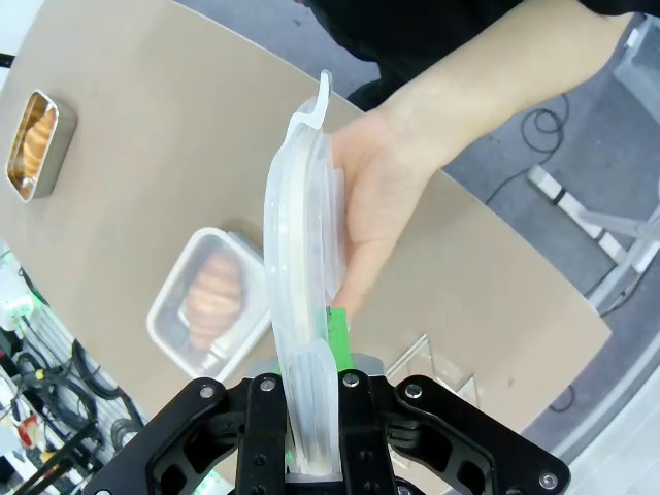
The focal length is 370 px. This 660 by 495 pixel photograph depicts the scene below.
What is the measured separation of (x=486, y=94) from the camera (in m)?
0.219

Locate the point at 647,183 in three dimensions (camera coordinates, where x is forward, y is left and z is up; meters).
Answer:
(1.052, -1.199, 0.266)

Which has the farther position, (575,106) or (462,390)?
(575,106)

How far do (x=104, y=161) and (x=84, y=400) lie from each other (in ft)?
3.239

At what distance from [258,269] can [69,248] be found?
1.405ft

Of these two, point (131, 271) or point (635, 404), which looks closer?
point (131, 271)

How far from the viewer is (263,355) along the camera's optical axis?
480 mm

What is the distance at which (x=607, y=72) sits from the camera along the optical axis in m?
1.046

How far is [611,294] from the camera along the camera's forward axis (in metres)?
1.112

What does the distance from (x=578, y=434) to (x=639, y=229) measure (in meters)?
0.976

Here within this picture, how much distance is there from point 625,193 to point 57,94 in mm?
1765

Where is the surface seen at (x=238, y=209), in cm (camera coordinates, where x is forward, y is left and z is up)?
(48.2, 12.6, 5.6)

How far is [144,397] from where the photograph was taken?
0.559 m

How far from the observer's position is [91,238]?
0.571m

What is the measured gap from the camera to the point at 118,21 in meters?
0.546

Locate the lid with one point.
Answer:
(301, 258)

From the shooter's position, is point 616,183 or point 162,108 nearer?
point 162,108

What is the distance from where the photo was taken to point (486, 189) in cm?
121.5
